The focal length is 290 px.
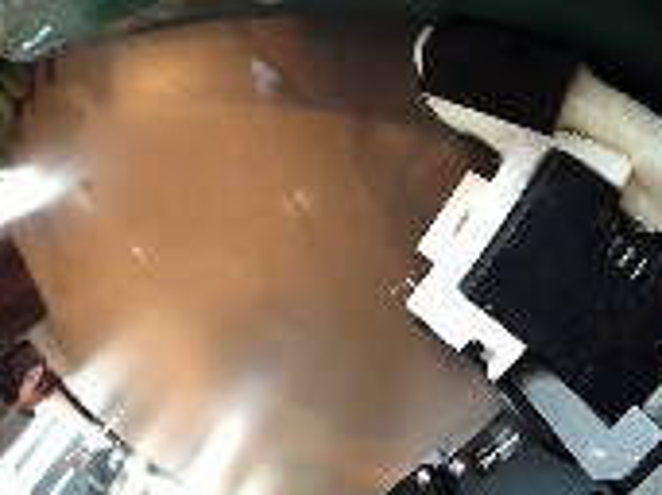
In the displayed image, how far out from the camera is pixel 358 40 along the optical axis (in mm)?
55

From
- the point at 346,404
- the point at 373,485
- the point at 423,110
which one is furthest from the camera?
the point at 373,485

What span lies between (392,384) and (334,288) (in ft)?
0.134

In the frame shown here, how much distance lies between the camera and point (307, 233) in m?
0.078

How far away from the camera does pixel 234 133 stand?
0.073 m

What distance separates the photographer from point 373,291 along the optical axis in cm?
7.8

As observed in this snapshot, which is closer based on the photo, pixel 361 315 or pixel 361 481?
pixel 361 315

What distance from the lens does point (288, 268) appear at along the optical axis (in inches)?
3.34

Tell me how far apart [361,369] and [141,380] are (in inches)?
7.20

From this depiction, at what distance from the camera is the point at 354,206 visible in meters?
0.070

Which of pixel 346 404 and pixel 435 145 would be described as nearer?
pixel 435 145

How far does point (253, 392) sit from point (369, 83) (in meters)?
0.129

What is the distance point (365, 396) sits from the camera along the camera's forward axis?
3.83 inches

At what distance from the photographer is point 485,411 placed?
81 millimetres

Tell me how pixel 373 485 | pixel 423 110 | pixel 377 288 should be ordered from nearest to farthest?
pixel 423 110
pixel 377 288
pixel 373 485

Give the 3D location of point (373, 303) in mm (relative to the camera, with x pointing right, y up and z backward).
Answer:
(12, -15, -79)

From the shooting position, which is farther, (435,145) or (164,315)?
(164,315)

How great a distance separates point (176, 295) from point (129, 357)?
106 mm

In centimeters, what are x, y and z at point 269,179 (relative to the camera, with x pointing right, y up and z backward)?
(-1.6, 1.8, -7.5)

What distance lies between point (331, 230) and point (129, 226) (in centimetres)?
8.5

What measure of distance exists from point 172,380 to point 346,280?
0.477ft

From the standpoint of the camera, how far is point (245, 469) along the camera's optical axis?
0.618 ft

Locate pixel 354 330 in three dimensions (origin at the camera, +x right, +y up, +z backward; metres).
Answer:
(0.007, -0.025, -0.086)
